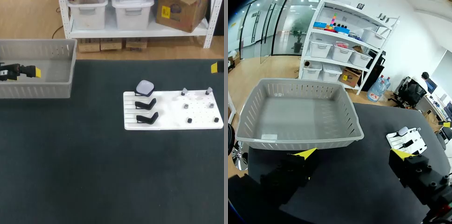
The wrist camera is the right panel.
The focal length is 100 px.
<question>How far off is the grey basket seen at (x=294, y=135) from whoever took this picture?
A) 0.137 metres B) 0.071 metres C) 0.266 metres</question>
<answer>C</answer>
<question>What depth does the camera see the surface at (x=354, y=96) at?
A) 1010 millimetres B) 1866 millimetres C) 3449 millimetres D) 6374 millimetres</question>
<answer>B</answer>
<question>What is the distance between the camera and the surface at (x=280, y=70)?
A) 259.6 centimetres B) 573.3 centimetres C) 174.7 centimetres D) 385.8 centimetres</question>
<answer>C</answer>
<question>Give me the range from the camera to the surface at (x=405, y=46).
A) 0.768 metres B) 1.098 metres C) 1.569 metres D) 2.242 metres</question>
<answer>C</answer>
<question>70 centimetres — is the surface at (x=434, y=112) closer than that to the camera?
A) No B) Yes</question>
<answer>A</answer>
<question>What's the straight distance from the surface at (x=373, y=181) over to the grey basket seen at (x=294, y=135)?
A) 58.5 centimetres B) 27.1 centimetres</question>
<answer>B</answer>
